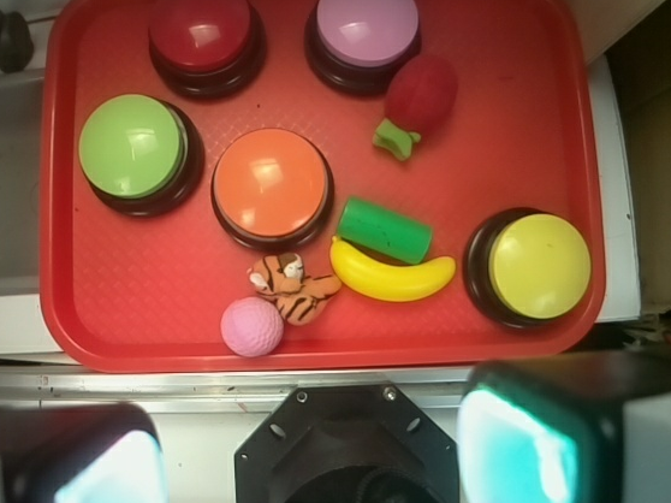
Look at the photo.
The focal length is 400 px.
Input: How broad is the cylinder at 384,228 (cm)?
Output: 3.0 centimetres.
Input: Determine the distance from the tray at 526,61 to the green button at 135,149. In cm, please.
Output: 30.5 centimetres.
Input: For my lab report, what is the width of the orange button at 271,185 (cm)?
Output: 7.9 centimetres.
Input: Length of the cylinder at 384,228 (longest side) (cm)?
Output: 6.3 centimetres.
